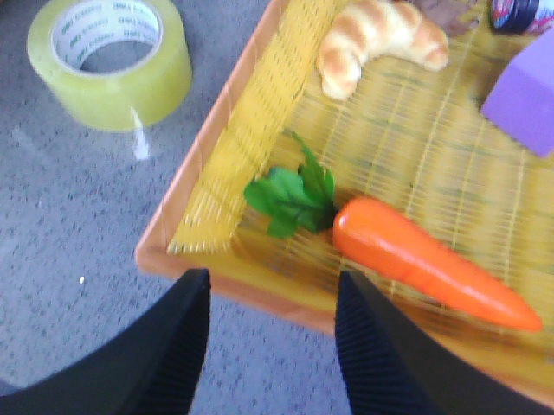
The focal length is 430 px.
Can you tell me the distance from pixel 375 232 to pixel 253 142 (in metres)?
0.099

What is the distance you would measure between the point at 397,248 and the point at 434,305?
48 mm

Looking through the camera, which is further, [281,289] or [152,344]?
[281,289]

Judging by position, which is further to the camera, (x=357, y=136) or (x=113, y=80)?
(x=357, y=136)

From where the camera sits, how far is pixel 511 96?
0.306m

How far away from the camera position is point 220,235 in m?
0.263

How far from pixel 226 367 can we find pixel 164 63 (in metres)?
0.211

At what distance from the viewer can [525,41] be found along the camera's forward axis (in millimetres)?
368

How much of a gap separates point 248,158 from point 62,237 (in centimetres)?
13.9

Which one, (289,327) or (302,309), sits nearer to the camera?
(302,309)

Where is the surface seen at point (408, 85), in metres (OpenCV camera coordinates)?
(0.109, -0.091, 0.348)

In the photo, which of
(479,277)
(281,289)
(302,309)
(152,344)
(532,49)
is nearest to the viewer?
(152,344)

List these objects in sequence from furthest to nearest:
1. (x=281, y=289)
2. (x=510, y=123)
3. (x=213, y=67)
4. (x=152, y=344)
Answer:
(x=213, y=67)
(x=510, y=123)
(x=281, y=289)
(x=152, y=344)

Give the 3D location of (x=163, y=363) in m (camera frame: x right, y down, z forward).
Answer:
(-0.018, 0.027, 0.071)

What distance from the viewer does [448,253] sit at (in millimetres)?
262

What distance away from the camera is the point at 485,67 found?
0.358 meters

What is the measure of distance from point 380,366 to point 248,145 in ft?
0.708

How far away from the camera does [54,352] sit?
0.865 ft

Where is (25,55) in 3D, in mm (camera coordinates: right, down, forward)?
(-205, -117, 355)

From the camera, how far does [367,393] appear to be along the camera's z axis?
0.088m

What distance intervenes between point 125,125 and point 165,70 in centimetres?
5.4

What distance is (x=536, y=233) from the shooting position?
11.79 inches

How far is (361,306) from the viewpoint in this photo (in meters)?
0.093
